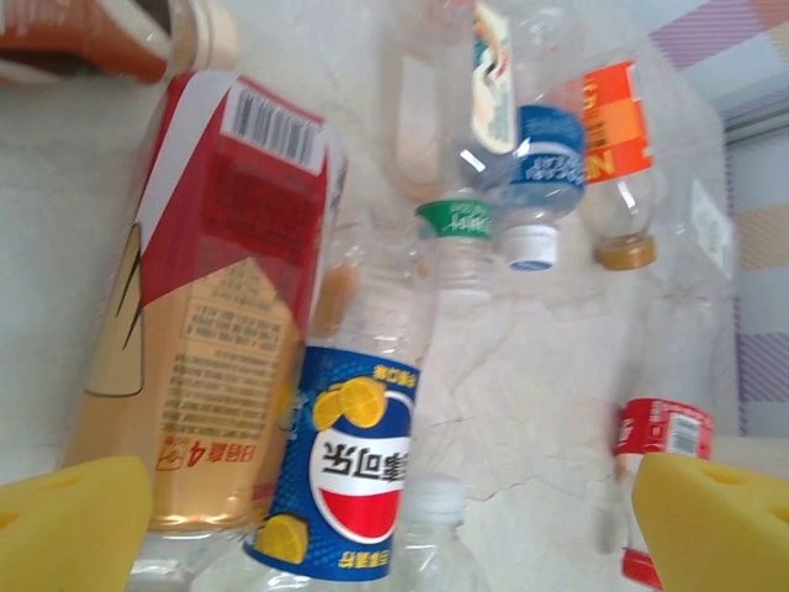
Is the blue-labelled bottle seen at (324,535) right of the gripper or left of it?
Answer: left
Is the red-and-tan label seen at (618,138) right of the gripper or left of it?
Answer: right
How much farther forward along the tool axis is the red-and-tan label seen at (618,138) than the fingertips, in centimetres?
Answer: roughly 28.6 centimetres
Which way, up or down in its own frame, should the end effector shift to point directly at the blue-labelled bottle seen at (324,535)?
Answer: down
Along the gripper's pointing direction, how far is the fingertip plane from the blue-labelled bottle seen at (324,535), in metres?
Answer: roughly 0.042 metres
